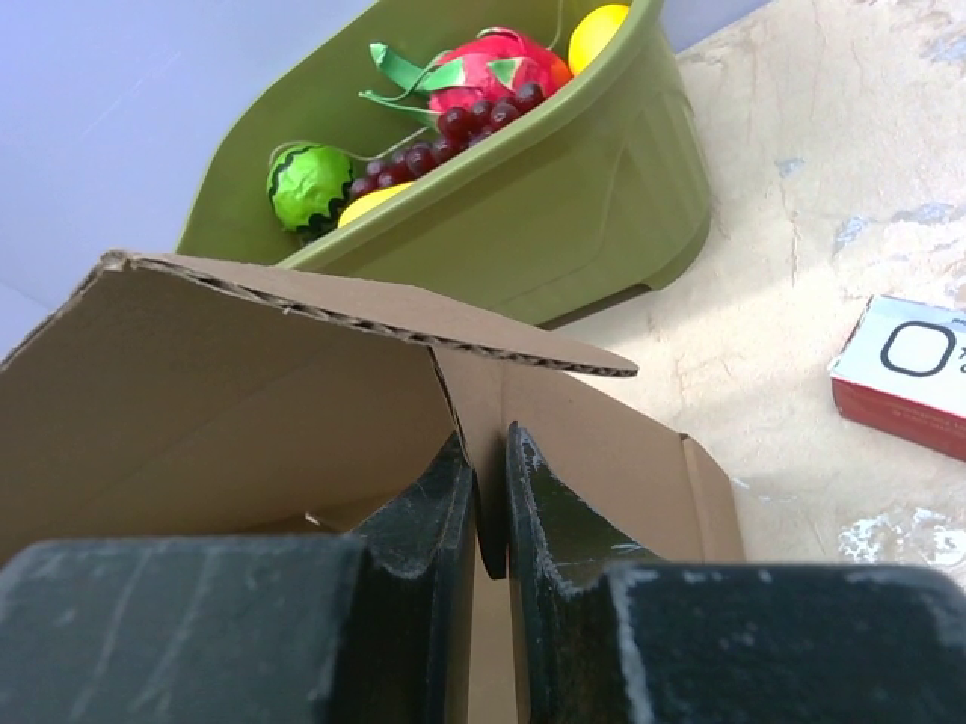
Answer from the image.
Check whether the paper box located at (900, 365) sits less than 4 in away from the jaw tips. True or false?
false
